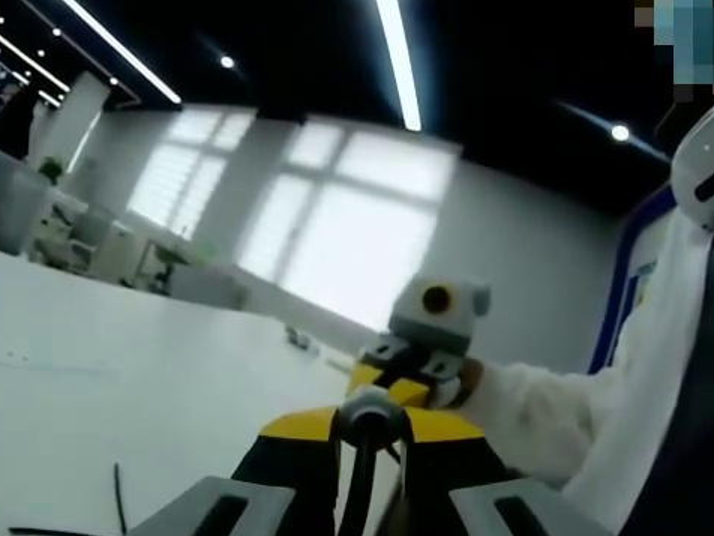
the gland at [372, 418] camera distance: 10.5 cm.
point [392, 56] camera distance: 163.9 cm.
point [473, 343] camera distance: 219.5 cm.
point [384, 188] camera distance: 259.3 cm.
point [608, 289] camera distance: 198.0 cm.
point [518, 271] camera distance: 221.1 cm.
